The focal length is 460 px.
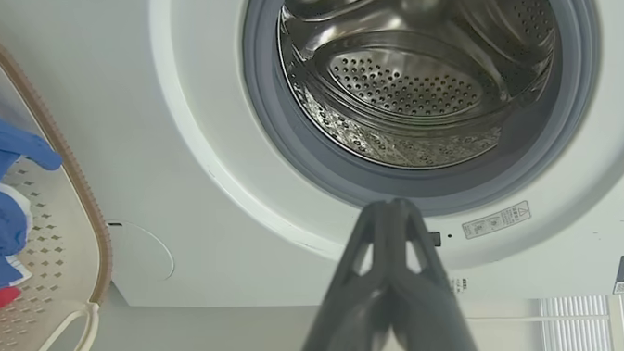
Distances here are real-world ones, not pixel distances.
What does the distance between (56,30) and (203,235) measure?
266mm

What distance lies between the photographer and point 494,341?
1765 millimetres

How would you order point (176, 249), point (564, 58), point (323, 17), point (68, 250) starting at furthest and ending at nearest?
point (323, 17) → point (176, 249) → point (68, 250) → point (564, 58)

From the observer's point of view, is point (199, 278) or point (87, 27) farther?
point (199, 278)

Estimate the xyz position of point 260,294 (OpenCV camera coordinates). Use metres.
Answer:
(-0.069, 0.162, 0.643)

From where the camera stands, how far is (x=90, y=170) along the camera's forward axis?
580 mm

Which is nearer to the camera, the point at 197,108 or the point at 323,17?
the point at 197,108

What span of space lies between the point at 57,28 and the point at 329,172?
0.296 m

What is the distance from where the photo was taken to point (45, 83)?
0.525 meters

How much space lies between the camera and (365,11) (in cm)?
79.1

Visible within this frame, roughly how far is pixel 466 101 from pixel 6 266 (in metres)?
0.717

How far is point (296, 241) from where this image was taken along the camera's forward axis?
22.63 inches

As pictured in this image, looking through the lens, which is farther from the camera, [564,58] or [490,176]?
[490,176]

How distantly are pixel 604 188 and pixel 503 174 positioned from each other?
0.356 ft

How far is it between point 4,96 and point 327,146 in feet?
0.978

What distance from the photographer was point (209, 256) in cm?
62.2

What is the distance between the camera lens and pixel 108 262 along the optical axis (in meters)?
0.525

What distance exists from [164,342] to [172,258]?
281 millimetres

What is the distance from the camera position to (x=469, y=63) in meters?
0.803

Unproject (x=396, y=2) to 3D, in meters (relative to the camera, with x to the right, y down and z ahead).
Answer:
(0.140, -0.294, 0.765)

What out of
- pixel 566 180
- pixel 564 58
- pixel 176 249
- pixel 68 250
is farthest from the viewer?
pixel 176 249

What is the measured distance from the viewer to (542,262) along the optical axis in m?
0.506

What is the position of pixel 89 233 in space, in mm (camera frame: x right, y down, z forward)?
(-226, 61, 525)
